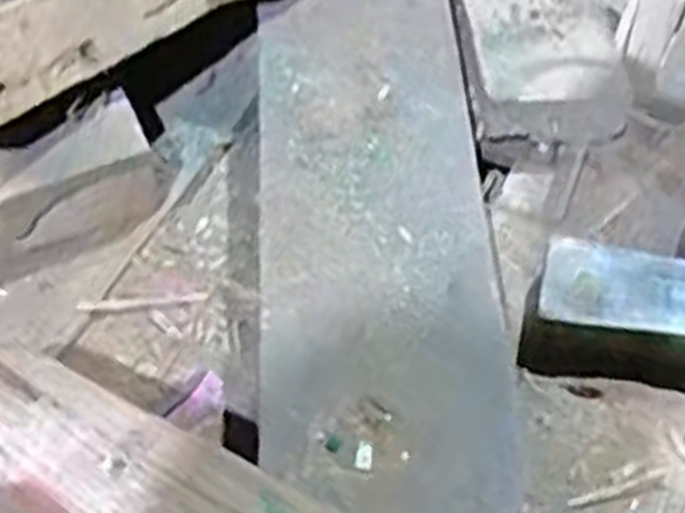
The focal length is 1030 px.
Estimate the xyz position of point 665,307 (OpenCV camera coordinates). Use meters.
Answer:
(0.207, 0.033, 0.652)

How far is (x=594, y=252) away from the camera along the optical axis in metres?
0.674

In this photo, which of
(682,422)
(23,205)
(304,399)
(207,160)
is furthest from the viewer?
(207,160)

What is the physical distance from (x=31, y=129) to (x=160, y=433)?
25.7 centimetres

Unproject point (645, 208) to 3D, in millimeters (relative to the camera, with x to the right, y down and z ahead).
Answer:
(223, -36, 751)

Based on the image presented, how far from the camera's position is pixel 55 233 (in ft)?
2.439

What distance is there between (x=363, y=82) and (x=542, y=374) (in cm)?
23.9

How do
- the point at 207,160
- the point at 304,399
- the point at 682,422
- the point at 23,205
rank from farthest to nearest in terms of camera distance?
the point at 207,160 > the point at 23,205 > the point at 682,422 > the point at 304,399

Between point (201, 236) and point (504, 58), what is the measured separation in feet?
0.865

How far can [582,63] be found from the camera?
790 mm

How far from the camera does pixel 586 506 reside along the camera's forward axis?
24.33 inches

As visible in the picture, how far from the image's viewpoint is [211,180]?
79.4 centimetres

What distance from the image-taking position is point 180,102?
33.17 inches

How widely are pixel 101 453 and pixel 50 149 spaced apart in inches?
10.46

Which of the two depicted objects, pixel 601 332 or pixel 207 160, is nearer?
pixel 601 332

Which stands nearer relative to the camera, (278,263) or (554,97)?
(278,263)

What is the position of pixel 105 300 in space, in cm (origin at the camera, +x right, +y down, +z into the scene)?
(-16.6, 3.1, 72.9)

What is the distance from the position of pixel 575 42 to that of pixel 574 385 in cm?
28.3

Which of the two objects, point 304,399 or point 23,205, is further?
point 23,205

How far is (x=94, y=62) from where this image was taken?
27.29 inches

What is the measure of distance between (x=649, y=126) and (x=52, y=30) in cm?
44.7

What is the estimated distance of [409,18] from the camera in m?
0.765

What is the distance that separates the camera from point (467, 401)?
56.5 cm
